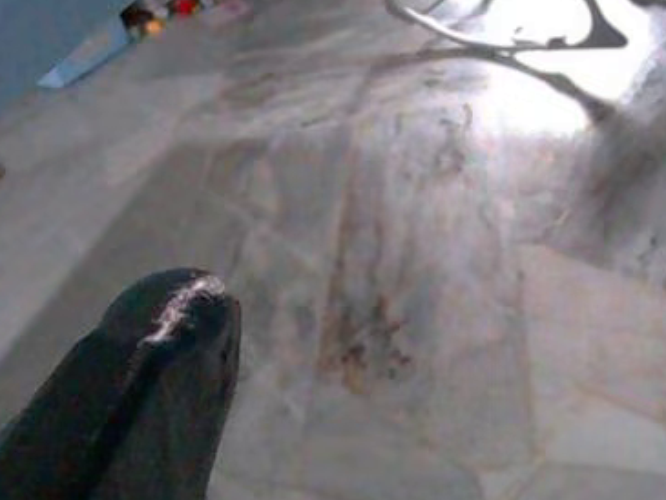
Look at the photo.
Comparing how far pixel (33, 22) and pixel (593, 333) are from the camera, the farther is pixel (593, 333).
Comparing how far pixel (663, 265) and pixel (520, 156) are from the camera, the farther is pixel (520, 156).
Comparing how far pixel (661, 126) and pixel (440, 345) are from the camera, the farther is pixel (661, 126).
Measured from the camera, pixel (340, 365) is 99.7 cm away.
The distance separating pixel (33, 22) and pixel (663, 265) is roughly 90.2 cm.
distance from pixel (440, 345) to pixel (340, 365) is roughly 13.8 cm
